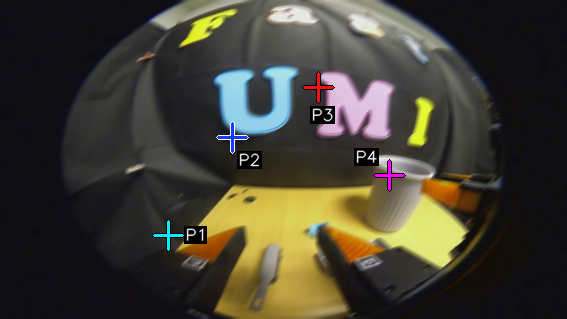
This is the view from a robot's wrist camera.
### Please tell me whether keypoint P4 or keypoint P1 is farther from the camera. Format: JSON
{"value": "keypoint P1"}

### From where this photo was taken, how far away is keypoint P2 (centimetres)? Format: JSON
{"value_cm": 61.8}

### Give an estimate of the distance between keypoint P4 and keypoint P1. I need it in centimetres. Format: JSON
{"value_cm": 106.4}

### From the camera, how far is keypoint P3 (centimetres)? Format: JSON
{"value_cm": 50.9}

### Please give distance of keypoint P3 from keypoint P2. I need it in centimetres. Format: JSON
{"value_cm": 43.7}

